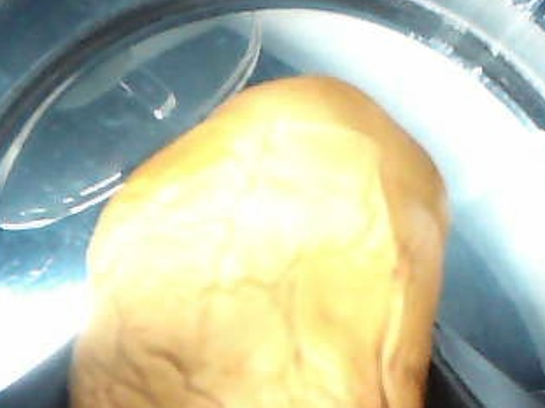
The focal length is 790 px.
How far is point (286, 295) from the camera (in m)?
0.092
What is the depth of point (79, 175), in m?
0.171
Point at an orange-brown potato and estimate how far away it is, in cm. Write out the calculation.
Location: (261, 268)
Endpoints: (84, 319), (431, 348)
Size in pixels = sqrt((431 - 84)^2 + (348 - 319)^2) = 348 px
True size: about 4.3 cm
Depth = focal length * true size / size in pixels = 790 * 4.3 / 348 = 9.8 cm
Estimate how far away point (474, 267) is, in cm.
16.2
